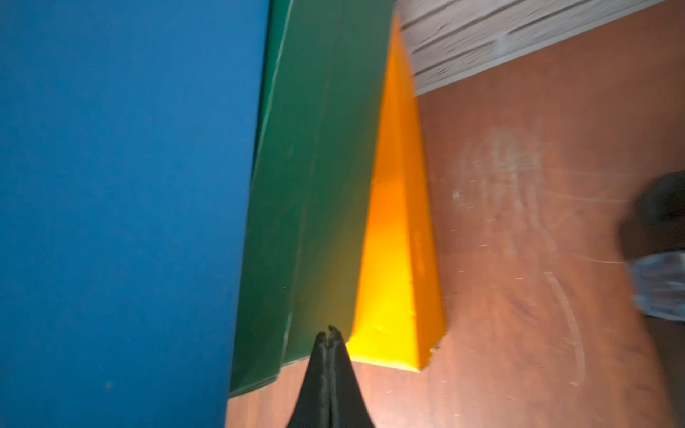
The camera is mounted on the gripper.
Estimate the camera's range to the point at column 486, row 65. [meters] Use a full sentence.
In this image, the depth of the point at column 486, row 65 is roughly 0.416 m.
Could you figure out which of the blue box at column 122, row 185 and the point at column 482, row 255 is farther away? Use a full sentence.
In this photo, of the blue box at column 122, row 185 and the point at column 482, row 255, the more distant one is the point at column 482, row 255.
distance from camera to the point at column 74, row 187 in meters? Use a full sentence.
From the viewpoint of this photo, the point at column 74, row 187 is 0.051 m away.
